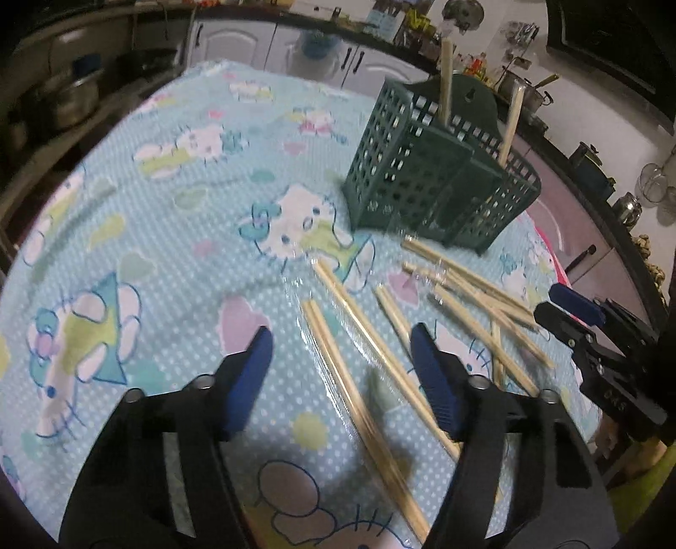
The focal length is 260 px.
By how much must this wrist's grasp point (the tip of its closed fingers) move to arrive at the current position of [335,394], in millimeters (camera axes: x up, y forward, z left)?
(-36, 3, 1)

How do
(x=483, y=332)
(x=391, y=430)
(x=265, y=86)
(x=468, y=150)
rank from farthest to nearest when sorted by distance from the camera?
(x=265, y=86) → (x=483, y=332) → (x=468, y=150) → (x=391, y=430)

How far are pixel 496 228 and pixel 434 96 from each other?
6.06 inches

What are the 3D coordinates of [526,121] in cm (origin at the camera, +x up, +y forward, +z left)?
(54.5, 65.7, -69.7)

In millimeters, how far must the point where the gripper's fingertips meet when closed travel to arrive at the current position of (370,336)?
40

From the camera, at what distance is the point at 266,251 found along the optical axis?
0.577ft

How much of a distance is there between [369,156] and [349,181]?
47 mm

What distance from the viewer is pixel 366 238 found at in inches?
8.60

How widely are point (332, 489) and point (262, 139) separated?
0.322 m

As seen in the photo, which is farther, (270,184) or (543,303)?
(270,184)

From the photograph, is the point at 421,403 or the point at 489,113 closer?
the point at 421,403

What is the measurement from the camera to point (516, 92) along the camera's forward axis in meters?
0.198

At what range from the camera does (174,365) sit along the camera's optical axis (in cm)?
11.1

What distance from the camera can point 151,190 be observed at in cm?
17.0

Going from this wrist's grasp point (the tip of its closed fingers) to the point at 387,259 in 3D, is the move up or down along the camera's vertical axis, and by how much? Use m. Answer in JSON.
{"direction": "up", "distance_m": 0.042}

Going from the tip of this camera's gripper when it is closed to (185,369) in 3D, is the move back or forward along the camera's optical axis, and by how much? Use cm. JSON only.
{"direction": "back", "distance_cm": 1.8}

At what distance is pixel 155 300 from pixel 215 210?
0.086 metres

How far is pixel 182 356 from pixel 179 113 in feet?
1.050

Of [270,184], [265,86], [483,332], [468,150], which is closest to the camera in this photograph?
[468,150]

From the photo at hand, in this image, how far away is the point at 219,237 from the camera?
0.553ft

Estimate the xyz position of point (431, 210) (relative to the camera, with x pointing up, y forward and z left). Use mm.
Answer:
(52, 219, -83)

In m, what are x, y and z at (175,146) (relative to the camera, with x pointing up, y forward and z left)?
(0.129, 0.214, 0.171)

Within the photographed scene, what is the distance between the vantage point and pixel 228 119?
276 millimetres

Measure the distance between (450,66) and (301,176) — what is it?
179 millimetres

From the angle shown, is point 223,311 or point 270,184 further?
point 270,184

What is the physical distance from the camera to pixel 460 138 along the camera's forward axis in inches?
8.95

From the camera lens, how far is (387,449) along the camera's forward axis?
0.395 feet
